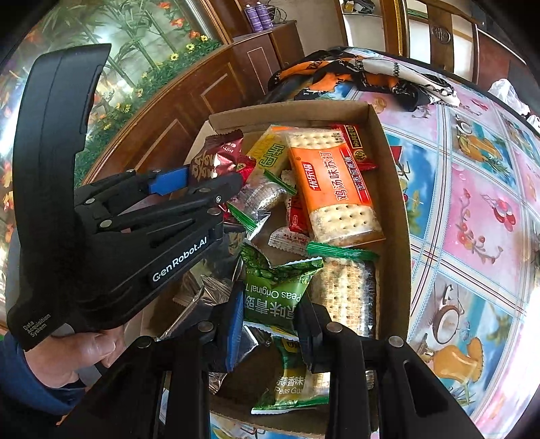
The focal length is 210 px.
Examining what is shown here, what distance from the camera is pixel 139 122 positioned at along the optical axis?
24.96 inches

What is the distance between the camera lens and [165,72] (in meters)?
0.66

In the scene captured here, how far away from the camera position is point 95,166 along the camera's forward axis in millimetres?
555

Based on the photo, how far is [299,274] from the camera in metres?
0.10

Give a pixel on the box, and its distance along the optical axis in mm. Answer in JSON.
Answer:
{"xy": [395, 189], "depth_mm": 137}

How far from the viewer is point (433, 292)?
127mm

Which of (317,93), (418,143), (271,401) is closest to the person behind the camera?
(271,401)

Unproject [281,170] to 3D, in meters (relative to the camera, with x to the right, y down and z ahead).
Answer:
(0.014, -0.058, 0.186)

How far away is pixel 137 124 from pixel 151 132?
0.267 ft

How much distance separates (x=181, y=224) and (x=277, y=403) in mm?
125

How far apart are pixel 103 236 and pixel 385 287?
17.9 cm

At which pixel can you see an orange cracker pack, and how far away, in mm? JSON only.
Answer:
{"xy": [334, 189], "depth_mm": 147}

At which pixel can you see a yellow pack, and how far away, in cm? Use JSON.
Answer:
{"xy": [273, 155], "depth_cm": 19.2}

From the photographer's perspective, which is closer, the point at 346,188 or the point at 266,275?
the point at 266,275

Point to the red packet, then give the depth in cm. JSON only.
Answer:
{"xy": [216, 159], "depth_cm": 14.4}

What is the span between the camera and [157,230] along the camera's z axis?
0.08 metres

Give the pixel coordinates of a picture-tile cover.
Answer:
(479, 209)

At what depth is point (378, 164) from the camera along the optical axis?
168 mm

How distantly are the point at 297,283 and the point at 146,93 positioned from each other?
3.237 ft

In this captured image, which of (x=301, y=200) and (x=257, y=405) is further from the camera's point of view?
(x=301, y=200)

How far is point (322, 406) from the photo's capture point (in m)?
0.11

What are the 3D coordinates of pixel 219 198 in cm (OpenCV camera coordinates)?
(-2.9, -2.1, 12.3)
